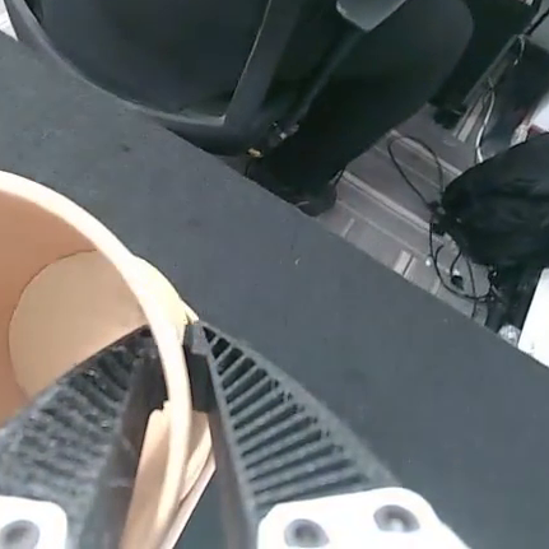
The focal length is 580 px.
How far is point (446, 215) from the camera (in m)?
0.876
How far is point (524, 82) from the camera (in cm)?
91.1
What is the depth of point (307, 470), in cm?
8.9
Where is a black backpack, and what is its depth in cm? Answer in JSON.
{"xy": [543, 204], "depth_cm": 76.0}
